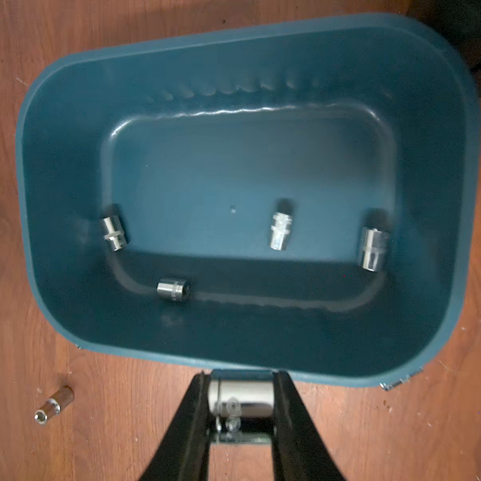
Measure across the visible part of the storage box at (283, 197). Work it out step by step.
True size ≈ 25.0 cm
Edge pixels: (18, 189), (475, 204)
Size in pixels = √((475 − 18)² + (204 − 189)²) = 457 px
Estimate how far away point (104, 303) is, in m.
0.206
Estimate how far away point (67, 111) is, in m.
0.182
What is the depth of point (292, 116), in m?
0.186
